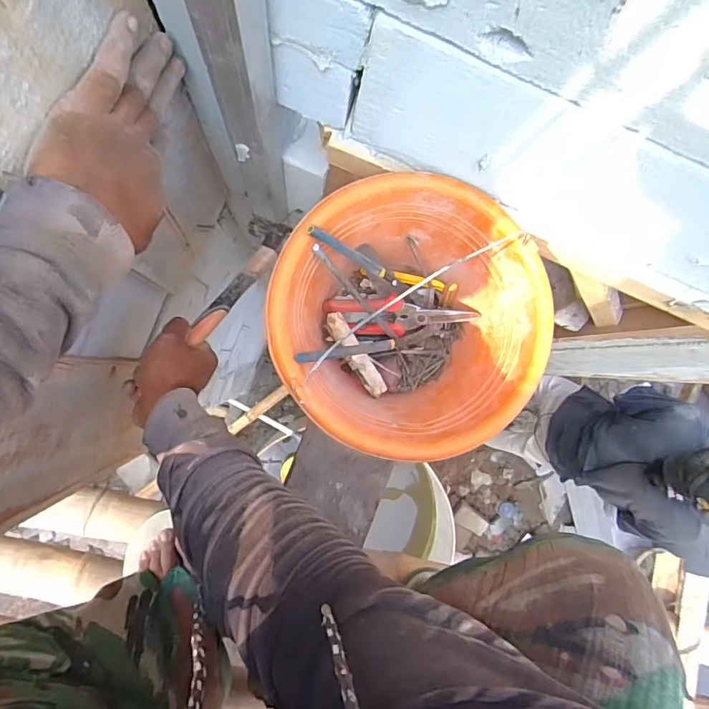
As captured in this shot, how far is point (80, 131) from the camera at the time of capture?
307 millimetres

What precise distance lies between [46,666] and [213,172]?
1.855ft

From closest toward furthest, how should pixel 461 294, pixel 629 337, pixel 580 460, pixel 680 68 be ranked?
pixel 680 68 → pixel 461 294 → pixel 629 337 → pixel 580 460

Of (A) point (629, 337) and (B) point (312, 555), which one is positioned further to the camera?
(A) point (629, 337)

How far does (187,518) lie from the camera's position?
411 millimetres

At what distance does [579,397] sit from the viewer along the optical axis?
1.91 metres

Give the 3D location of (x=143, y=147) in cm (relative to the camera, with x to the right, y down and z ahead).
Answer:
(-16.2, -15.8, 35.6)

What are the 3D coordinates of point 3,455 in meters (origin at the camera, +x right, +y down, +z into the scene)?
(-0.310, 0.089, 0.410)

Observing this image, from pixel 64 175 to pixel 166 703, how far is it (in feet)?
1.69

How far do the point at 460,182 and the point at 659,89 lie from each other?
0.561 ft

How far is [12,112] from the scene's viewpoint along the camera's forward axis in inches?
10.82

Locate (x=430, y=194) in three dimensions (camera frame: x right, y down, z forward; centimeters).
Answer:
(7.0, -14.7, 42.6)

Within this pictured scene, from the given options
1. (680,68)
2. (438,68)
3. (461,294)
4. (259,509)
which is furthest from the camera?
(461,294)

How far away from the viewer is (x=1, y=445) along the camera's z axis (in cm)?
40.3

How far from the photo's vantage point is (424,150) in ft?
1.33

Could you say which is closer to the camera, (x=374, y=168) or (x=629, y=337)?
(x=374, y=168)

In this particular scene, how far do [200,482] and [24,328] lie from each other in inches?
8.83

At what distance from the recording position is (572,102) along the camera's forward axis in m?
0.29

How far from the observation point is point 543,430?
2.08 m

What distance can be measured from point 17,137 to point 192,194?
31.1 cm

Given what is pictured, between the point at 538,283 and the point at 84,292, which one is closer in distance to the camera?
the point at 84,292

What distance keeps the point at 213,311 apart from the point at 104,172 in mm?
259

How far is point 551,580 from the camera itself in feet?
0.99
